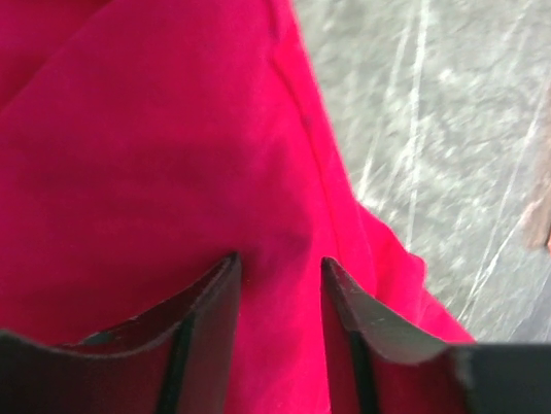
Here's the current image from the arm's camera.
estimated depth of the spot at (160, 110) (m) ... 0.119
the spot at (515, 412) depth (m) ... 0.029
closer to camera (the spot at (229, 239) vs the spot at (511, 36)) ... spot at (229, 239)
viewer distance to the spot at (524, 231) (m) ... 0.385
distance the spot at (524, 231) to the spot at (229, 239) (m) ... 0.359
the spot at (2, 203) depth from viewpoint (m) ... 0.102
